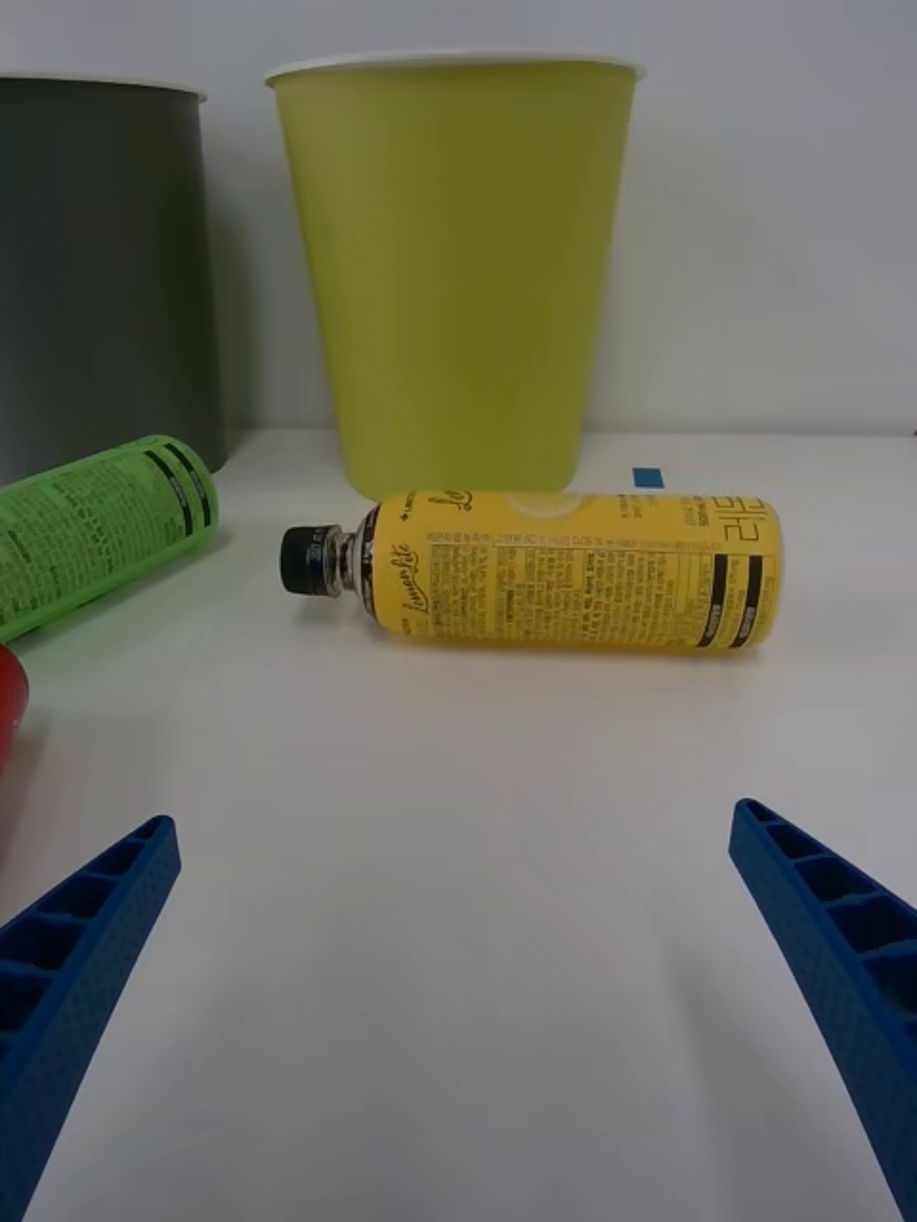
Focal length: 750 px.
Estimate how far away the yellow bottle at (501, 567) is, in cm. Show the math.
Actual span: about 20.5 cm
Opposite edges: (281, 561), (781, 576)
Span in pixels = sqrt((781 - 281)^2 + (576 - 561)^2) = 500 px
Depth = focal length * actual span / span in pixels = 750 * 20.5 / 500 = 30.8 cm
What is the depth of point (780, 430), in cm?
59.5
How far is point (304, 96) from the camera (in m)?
0.36
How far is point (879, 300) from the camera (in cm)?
54.0
